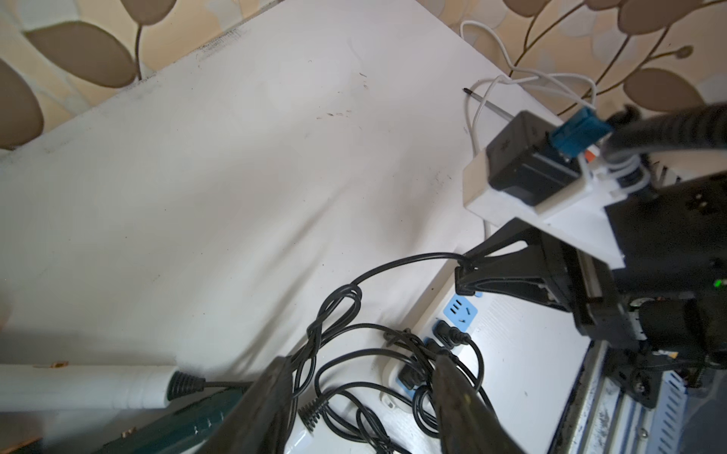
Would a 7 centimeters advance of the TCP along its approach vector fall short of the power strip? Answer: Yep
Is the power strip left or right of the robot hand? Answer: right
